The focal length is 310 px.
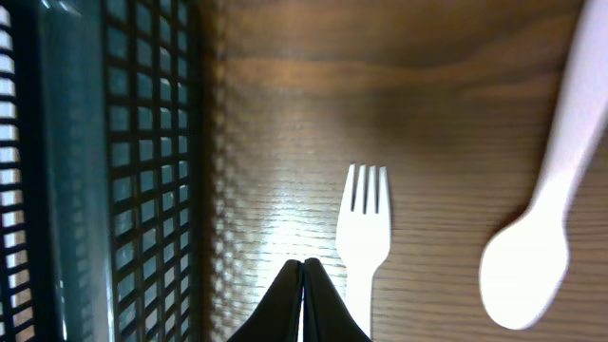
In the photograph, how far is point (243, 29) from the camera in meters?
0.164

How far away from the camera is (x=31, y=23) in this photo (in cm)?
17.4

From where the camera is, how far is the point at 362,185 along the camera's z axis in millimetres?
162

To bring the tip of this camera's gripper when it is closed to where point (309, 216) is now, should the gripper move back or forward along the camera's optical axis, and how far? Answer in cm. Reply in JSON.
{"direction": "forward", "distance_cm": 7.6}

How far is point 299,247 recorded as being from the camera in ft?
0.571

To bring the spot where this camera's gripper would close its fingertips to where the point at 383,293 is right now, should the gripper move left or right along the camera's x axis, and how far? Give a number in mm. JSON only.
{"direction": "right", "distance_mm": 45}

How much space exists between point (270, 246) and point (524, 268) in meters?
0.130

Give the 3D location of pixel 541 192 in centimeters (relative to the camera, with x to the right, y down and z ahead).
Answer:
(11.3, 1.1, 14.4)

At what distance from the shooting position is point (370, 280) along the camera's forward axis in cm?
16.9

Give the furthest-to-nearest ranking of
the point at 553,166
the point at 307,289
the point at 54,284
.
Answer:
1. the point at 54,284
2. the point at 553,166
3. the point at 307,289

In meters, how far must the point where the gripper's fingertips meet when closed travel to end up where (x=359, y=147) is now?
0.086

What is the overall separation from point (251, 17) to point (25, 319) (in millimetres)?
230

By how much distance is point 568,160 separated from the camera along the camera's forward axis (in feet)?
0.459

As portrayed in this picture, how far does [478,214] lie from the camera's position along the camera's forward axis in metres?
0.155

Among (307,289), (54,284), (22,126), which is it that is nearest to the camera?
(307,289)

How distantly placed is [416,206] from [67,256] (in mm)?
219

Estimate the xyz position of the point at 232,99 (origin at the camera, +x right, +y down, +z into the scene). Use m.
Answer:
(-0.038, -0.039, 0.170)

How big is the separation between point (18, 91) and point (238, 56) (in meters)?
0.129

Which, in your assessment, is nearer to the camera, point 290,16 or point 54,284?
point 290,16

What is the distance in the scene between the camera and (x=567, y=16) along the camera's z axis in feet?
0.449

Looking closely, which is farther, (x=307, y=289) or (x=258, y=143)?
(x=258, y=143)

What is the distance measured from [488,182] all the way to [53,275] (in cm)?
26.8

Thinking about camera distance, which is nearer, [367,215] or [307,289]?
[307,289]

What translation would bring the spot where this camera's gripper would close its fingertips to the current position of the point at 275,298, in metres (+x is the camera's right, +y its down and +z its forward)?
(-0.006, -0.005, -0.024)

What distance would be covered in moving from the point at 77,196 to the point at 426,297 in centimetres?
21.5

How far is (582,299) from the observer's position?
5.95 inches

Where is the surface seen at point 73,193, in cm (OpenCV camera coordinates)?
(-14.3, 1.5, 19.2)
